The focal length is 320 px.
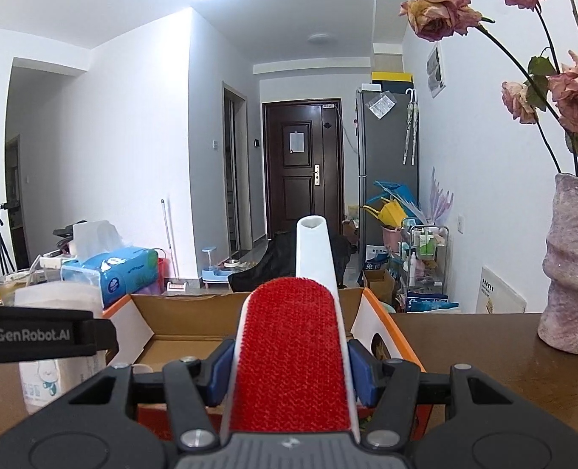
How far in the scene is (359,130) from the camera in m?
2.77

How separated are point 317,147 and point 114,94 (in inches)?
113.99

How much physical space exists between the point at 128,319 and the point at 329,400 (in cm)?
35.7

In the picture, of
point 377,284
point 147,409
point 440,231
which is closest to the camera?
point 147,409

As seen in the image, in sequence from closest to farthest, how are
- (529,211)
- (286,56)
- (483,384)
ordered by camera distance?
(483,384)
(529,211)
(286,56)

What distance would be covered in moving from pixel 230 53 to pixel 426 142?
8.483 ft

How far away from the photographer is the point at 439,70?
1717mm

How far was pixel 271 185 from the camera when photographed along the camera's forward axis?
4789 mm

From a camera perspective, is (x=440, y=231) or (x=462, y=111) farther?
(x=440, y=231)

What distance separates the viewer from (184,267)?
2.82m

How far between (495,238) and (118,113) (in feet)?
10.62

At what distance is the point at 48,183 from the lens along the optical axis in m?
3.05

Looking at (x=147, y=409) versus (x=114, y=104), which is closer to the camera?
(x=147, y=409)

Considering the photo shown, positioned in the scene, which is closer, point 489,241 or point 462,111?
point 489,241

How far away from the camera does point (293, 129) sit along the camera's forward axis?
458.1 cm

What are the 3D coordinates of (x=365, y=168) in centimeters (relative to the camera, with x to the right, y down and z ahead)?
(69.4, -61.8, 282.3)

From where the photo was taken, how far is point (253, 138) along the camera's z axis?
4.34m

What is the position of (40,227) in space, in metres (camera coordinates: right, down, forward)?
(-3.225, -0.204, 3.192)

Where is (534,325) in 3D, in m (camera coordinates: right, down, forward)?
(0.400, 0.133, 0.383)

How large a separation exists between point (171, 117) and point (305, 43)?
6.869 ft

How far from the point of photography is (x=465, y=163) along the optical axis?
1.49m

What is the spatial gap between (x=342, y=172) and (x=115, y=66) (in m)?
3.33

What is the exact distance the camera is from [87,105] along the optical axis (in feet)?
8.99
